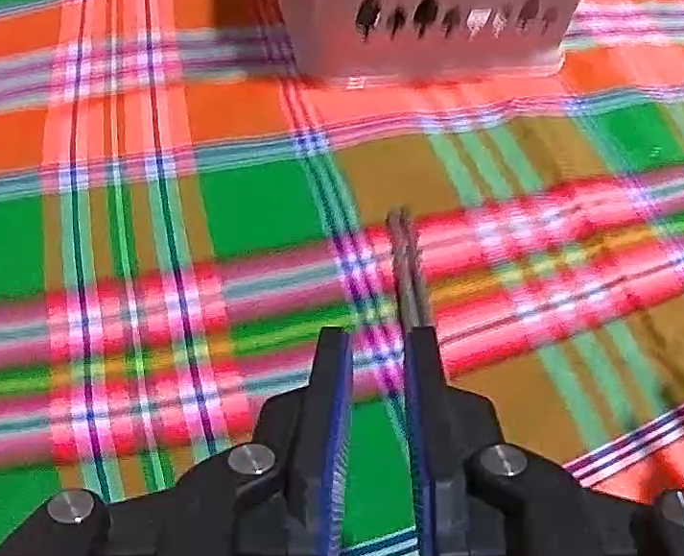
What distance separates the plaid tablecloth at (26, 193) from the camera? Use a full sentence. Relative to the camera, the plaid tablecloth at (26, 193) sits at a depth of 0.211 m.
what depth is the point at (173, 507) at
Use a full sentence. In this image, the depth of the point at (173, 507) is roughly 0.075 m.
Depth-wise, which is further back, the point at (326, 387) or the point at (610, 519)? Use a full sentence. Between the point at (610, 519) and the point at (326, 387), the one that lies farther from the camera is the point at (326, 387).
